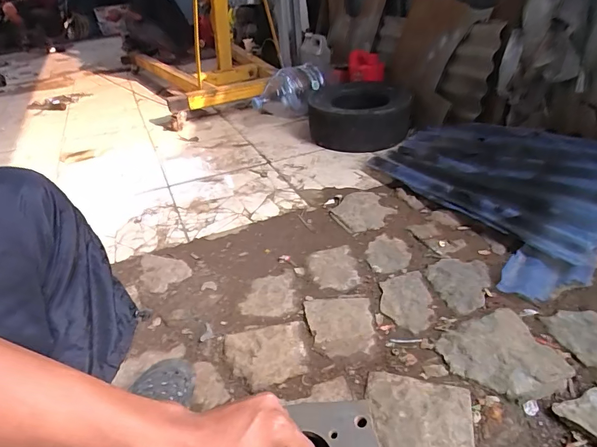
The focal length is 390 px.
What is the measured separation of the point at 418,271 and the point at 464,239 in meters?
0.186

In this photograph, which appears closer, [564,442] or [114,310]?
[114,310]

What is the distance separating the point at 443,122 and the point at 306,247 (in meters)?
0.798

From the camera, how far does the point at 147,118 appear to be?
2233 millimetres

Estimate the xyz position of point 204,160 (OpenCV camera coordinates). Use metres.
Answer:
(-0.427, -0.287, 1.772)

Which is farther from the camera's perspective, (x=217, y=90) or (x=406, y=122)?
(x=217, y=90)

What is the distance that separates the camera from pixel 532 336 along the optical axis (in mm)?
772

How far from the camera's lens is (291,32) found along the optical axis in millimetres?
2366

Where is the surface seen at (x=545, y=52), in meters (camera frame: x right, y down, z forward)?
(0.754, -0.521, 1.196)

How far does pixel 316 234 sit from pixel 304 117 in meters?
1.031

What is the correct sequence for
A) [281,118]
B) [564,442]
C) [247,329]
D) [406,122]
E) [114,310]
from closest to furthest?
[114,310]
[564,442]
[247,329]
[406,122]
[281,118]

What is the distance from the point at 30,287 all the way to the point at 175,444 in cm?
21.9

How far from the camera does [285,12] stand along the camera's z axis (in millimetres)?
2217

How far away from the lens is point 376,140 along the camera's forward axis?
5.217ft

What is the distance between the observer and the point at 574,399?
66.0 centimetres

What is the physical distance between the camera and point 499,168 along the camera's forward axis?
1.191m

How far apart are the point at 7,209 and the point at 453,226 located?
1.009 metres

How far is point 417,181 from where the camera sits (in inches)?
51.12

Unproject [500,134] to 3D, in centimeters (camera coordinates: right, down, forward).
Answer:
(68.5, -30.2, 133.1)

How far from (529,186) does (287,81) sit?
3.908ft

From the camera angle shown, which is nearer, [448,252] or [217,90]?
[448,252]

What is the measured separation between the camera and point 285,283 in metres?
0.978

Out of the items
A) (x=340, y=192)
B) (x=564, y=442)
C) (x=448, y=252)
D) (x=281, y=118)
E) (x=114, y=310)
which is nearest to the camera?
(x=114, y=310)
